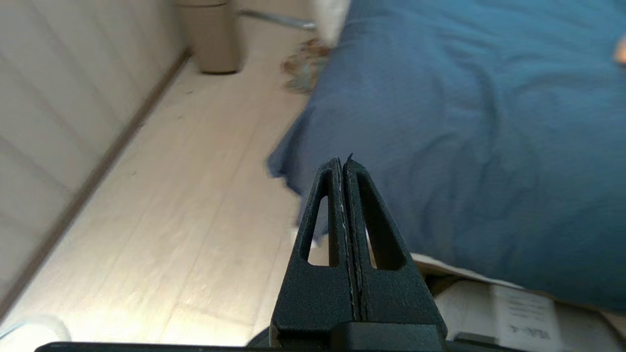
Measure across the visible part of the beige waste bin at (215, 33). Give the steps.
Physical span ≈ 15.3 cm
Edge pixels: (188, 40), (239, 28)
Span in pixels = √((239 − 188)² + (40 − 28)²) = 52 px
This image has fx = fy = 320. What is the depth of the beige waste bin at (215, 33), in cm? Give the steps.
Depth = focal length × physical span / span in pixels = 320 × 15.3 / 52 = 94.2 cm
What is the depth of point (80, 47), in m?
0.701
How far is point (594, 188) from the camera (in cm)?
31.4
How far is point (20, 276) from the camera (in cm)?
73.0
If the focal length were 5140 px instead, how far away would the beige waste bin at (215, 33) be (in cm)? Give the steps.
Depth = focal length × physical span / span in pixels = 5140 × 15.3 / 52 = 1512.3 cm
